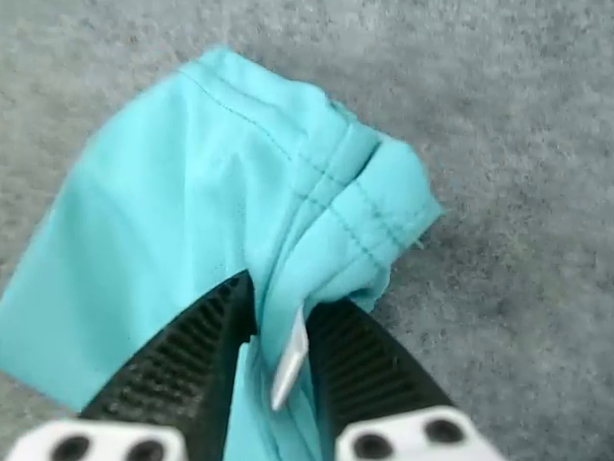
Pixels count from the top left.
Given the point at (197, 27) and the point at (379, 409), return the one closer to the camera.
Should be the point at (379, 409).
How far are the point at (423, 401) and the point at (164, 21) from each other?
Estimated: 7.0in.
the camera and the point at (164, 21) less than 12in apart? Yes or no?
Yes.
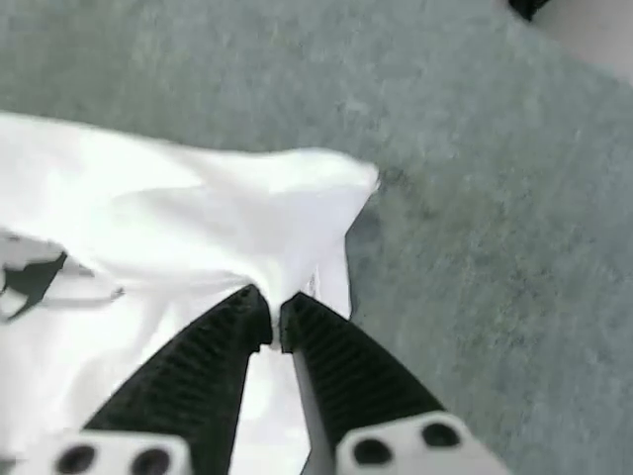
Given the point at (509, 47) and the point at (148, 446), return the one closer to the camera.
Should be the point at (148, 446).
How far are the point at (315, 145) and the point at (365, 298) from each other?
Estimated: 4.0in.
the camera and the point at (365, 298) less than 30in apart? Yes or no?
Yes.
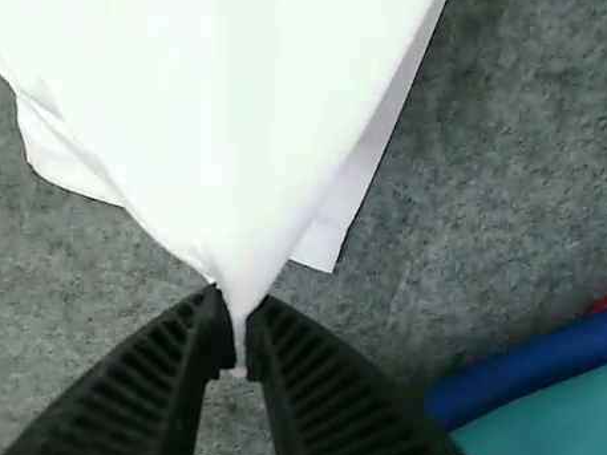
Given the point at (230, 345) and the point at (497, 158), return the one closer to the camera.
Should be the point at (230, 345).
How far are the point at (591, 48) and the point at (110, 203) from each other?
Estimated: 6.2in.
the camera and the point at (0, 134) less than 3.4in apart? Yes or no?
No.
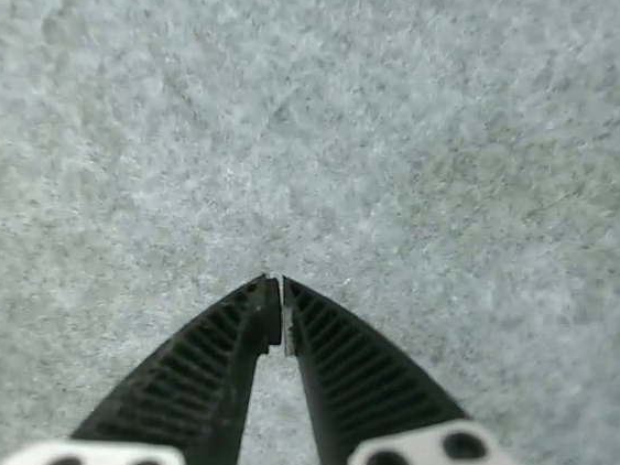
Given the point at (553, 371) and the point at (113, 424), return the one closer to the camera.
Should be the point at (113, 424).
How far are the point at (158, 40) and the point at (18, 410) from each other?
Estimated: 6.8in.
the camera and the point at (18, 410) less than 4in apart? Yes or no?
No.
